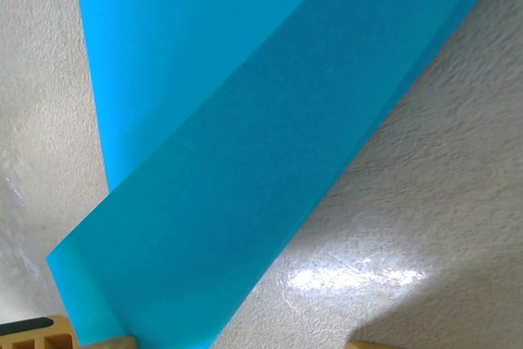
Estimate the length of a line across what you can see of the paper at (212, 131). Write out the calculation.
Real size ≈ 6.6 cm
Endpoints: (85, 33), (313, 210)
Apparent size = sqrt((313 - 85)^2 + (210 - 33)^2) = 289 px
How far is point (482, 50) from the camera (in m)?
0.051
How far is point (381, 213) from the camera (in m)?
0.070
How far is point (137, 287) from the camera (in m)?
0.089
